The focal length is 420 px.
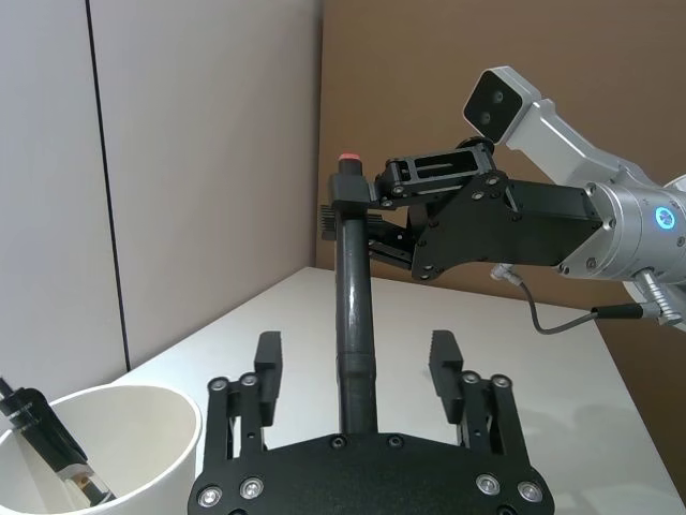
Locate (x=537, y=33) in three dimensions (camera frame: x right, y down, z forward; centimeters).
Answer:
(28.6, -33.0, 61.1)

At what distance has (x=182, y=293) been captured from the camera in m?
0.531

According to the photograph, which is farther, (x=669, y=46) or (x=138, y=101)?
(x=669, y=46)

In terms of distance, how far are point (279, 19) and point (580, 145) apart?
51.7 centimetres

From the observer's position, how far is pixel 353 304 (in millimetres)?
181

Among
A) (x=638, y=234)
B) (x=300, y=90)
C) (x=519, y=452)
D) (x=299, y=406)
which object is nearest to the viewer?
(x=519, y=452)

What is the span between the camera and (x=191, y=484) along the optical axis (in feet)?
0.655

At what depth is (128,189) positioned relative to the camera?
42.7 centimetres

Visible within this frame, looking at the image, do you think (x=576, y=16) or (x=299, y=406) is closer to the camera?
(x=299, y=406)

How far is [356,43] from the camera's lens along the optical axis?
2.328 ft

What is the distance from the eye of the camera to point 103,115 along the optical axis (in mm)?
386

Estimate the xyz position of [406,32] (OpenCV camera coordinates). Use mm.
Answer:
(105, -365, 676)

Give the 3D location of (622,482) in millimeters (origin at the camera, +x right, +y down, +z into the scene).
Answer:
(232, 184, 345)

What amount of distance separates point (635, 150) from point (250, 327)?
1.979ft

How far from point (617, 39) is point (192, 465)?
71.5cm

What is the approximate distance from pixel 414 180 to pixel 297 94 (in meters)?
0.591

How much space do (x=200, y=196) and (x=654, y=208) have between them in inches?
18.34

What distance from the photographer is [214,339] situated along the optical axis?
0.534 m

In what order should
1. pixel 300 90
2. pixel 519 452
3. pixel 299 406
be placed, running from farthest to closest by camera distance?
pixel 300 90 > pixel 299 406 > pixel 519 452

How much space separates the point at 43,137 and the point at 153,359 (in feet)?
0.839

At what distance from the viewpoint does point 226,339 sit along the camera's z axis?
0.535m

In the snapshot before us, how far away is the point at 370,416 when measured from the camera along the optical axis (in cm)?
15.7
